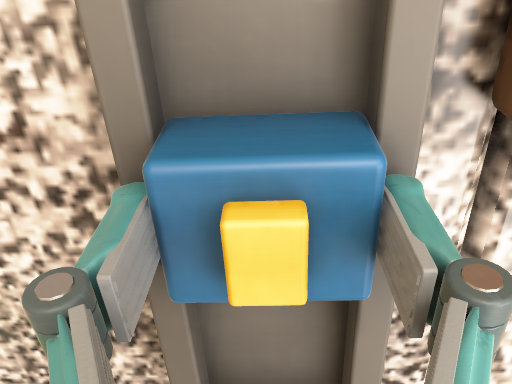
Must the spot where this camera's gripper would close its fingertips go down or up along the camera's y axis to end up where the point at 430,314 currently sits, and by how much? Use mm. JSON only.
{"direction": "down", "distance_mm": 21}

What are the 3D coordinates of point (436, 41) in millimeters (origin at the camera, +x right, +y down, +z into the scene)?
(50, -42, 119)

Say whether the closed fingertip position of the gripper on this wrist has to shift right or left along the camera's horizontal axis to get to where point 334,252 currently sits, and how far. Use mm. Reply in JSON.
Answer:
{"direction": "right", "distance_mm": 21}

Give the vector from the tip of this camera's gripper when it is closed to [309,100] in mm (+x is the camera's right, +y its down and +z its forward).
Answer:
(15, -42, 12)

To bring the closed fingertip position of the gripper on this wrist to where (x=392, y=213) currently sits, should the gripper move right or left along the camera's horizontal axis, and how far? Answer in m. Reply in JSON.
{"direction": "right", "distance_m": 0.035}

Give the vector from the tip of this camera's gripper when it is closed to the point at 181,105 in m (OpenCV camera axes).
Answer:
(-0.029, -0.041, 0.014)

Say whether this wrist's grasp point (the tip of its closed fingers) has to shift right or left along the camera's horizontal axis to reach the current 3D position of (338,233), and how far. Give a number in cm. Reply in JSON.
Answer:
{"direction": "right", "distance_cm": 2.2}

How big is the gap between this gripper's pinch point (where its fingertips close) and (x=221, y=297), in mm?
30

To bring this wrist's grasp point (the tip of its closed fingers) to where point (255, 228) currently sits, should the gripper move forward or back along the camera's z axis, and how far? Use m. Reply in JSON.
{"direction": "back", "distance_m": 0.021}

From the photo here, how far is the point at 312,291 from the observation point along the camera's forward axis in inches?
5.61

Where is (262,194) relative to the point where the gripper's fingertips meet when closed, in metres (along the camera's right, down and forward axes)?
(-0.001, -0.010, -0.013)

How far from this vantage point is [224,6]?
0.435ft

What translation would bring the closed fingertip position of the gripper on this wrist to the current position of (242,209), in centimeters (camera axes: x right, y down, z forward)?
(-0.7, -0.6, -1.6)

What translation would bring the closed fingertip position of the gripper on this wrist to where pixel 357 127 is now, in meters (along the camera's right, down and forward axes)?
(0.028, -0.031, -0.002)

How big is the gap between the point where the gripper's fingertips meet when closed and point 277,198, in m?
0.015

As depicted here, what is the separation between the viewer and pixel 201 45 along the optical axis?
139mm

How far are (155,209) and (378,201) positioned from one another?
65 millimetres

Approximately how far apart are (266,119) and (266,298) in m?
0.058

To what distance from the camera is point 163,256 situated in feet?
0.449

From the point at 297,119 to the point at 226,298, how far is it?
6.4 cm
